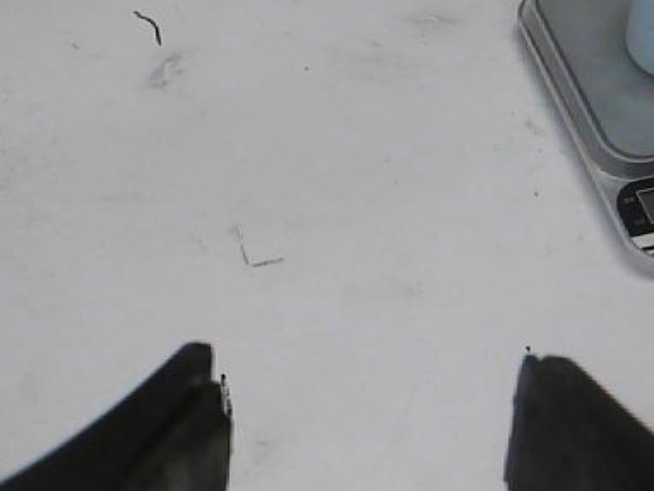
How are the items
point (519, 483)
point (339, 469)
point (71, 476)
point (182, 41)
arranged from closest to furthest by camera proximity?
1. point (71, 476)
2. point (519, 483)
3. point (339, 469)
4. point (182, 41)

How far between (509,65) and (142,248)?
9.83 inches

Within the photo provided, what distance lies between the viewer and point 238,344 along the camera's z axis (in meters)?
0.42

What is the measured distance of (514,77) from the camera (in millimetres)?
514

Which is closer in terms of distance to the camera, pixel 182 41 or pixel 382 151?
pixel 382 151

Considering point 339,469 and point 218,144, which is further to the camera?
point 218,144

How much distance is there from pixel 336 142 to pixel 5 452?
234mm

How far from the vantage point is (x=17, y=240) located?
46.0 centimetres

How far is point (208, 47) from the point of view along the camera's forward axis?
53.2 cm

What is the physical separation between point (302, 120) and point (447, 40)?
11.4 centimetres

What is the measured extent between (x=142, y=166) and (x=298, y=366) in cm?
15.3

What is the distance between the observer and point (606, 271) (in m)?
0.44

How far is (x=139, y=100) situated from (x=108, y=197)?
0.07 m

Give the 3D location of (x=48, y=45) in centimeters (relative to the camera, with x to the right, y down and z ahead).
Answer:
(-17.2, -12.5, 53.3)

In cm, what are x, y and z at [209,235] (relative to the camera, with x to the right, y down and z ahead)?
(-6.3, -0.6, 45.9)

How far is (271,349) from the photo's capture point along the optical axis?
42.3 centimetres

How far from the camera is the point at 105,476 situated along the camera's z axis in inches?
3.27

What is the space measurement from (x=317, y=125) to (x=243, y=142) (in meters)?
0.04

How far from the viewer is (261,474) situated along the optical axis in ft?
1.28

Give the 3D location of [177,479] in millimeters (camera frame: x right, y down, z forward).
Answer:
(-16, 26, 95)

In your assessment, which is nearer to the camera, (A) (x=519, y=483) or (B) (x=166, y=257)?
(A) (x=519, y=483)

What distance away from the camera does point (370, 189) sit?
473 millimetres

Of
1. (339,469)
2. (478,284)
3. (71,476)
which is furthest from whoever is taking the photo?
(478,284)
